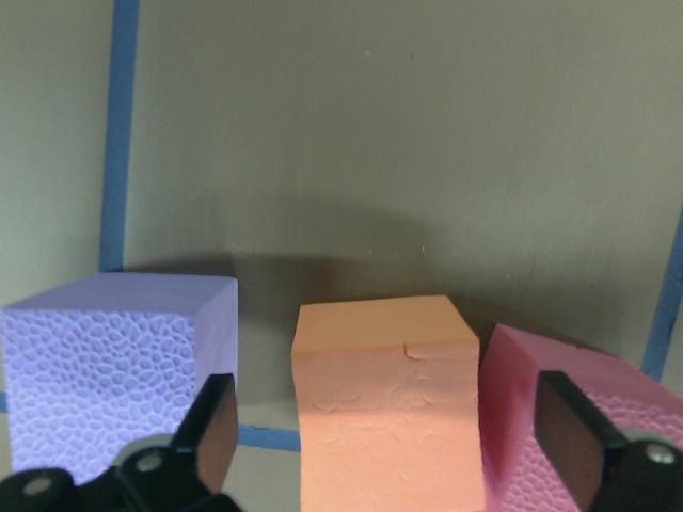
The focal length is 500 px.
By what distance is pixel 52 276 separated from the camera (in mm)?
211

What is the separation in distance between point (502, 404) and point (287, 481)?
0.351 feet

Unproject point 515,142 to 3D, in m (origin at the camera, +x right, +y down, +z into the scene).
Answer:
(0.067, -0.046, 0.203)

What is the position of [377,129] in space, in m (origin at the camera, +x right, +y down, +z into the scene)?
(0.011, -0.050, 0.201)

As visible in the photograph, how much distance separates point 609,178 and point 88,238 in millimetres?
218

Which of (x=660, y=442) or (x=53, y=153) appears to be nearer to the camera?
(x=660, y=442)

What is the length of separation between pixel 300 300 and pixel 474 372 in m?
0.08

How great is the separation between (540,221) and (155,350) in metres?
0.16

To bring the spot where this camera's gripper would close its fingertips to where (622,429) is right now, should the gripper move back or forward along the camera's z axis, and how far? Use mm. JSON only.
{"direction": "back", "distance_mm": 47}

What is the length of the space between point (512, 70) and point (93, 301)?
6.93 inches

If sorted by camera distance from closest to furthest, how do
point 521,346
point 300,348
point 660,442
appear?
point 660,442 → point 300,348 → point 521,346

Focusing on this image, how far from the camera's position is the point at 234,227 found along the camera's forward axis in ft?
0.68

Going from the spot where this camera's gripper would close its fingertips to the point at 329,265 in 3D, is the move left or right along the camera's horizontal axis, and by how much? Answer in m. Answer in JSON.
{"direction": "left", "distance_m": 0.020}

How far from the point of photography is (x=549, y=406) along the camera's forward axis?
133 mm

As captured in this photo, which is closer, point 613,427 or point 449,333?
point 613,427

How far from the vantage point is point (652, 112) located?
0.661ft

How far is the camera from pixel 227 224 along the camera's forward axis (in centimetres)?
20.7

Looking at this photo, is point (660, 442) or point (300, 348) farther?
point (300, 348)

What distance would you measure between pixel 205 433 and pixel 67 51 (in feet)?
0.55

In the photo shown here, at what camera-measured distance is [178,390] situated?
15.4cm

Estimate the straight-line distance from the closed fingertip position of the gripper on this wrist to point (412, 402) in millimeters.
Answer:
13

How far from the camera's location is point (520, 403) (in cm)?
17.1

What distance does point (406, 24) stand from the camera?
195 mm

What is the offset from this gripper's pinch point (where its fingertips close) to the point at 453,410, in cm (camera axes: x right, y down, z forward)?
(2.2, 1.2, 0.2)

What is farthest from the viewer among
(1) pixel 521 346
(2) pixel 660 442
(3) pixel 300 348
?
(1) pixel 521 346

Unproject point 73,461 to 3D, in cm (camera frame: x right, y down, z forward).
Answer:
(-8.8, 6.6, 15.7)

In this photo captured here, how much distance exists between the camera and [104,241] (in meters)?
0.21
